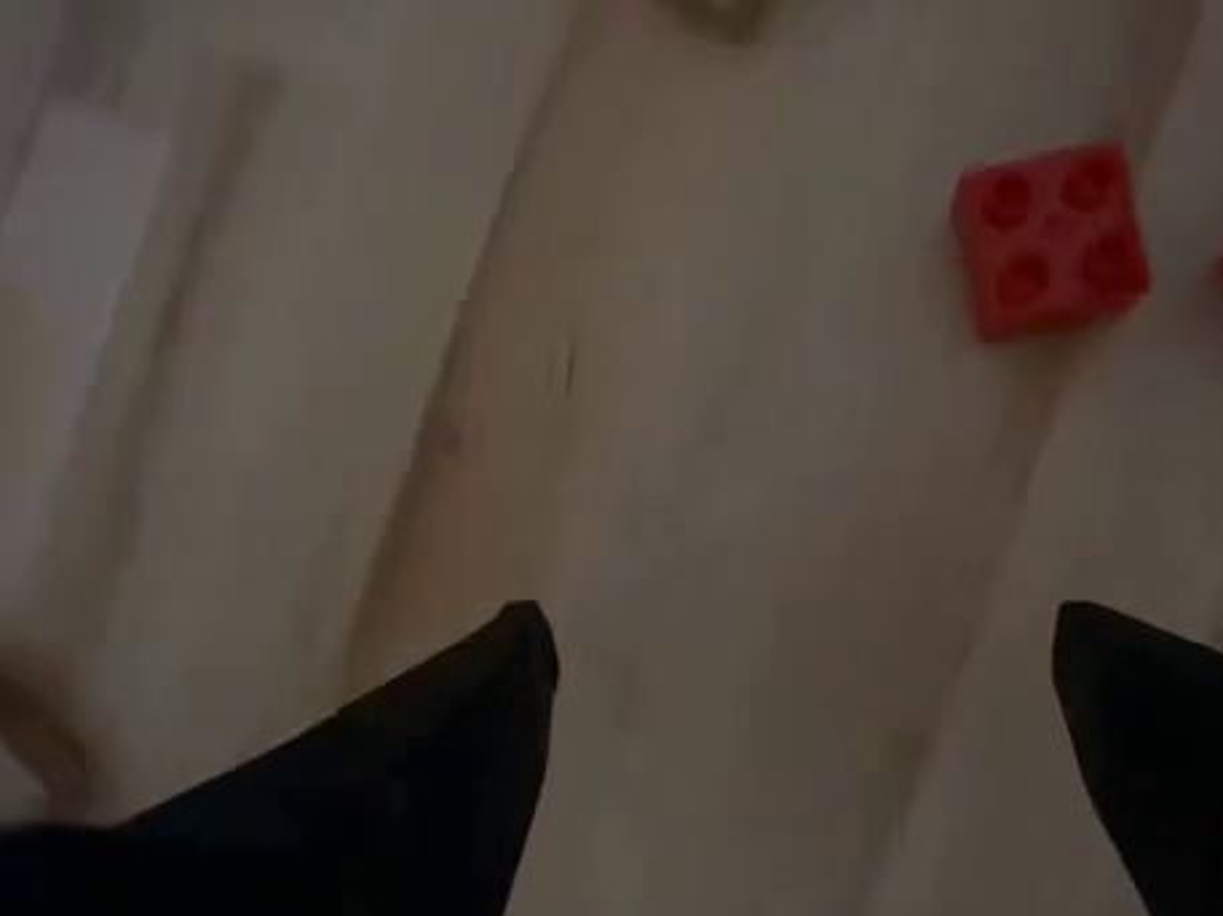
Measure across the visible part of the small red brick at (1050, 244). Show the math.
Actual size ≈ 3.5 cm
Edges: (1033, 156), (1067, 327)
Size in pixels = √((1067 - 1033)² + (327 - 156)²) = 174 px
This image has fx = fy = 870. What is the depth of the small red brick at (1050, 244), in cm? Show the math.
Depth = focal length · actual size / size in pixels = 870 · 3.5 / 174 = 17.5 cm
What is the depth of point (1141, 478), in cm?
18.7
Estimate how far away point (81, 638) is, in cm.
22.5
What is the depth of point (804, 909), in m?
0.194
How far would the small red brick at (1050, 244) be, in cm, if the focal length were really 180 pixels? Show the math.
Depth = focal length · actual size / size in pixels = 180 · 3.5 / 174 = 3.6 cm
